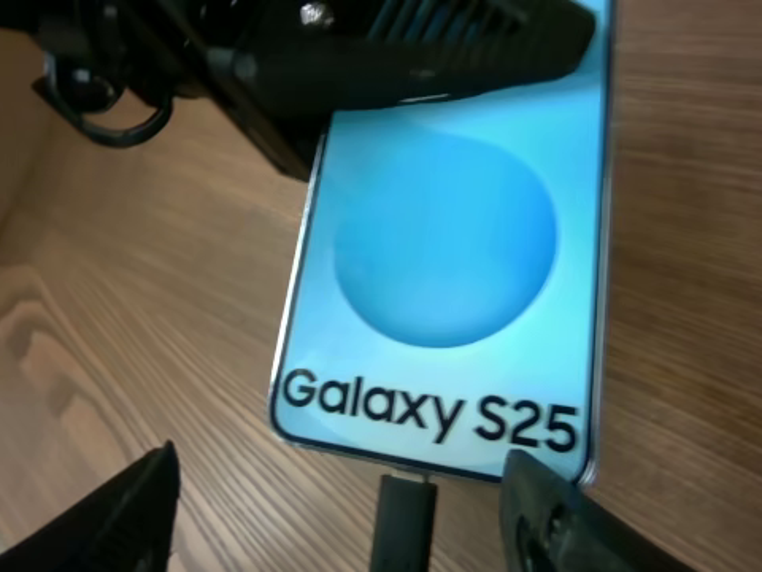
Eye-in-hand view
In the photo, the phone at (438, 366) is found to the right of the gripper.
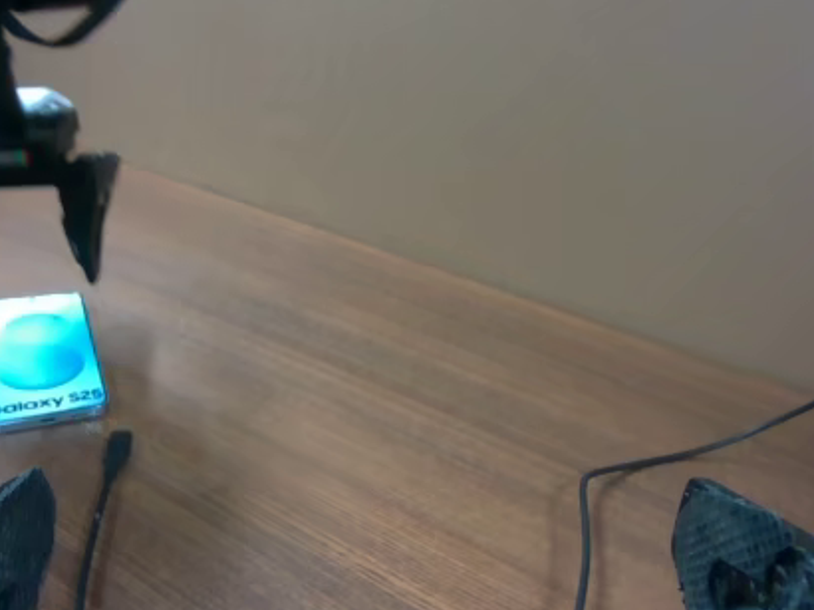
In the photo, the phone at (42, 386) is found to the left of the gripper.
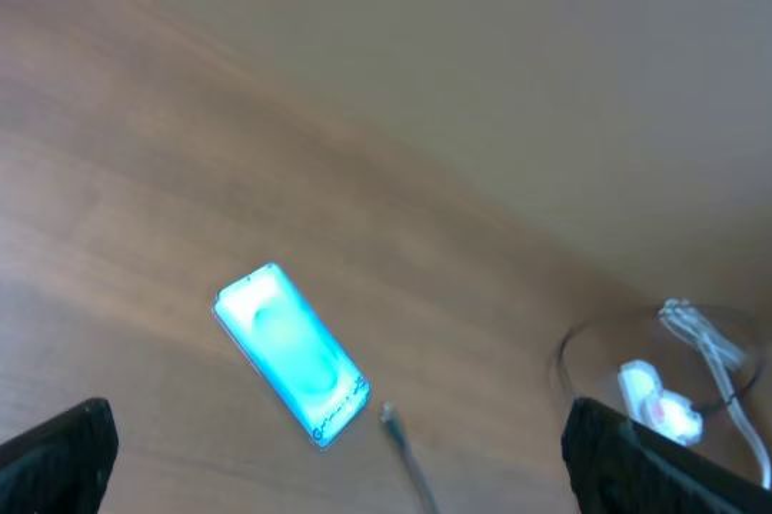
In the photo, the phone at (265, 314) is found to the left of the gripper.
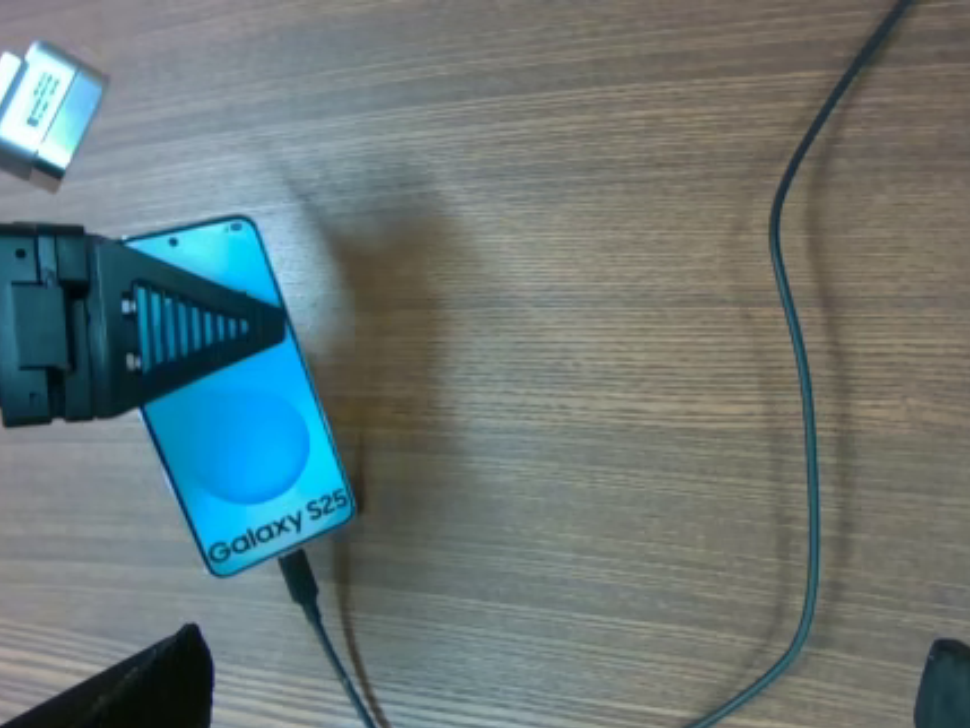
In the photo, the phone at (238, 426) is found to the left of the gripper.
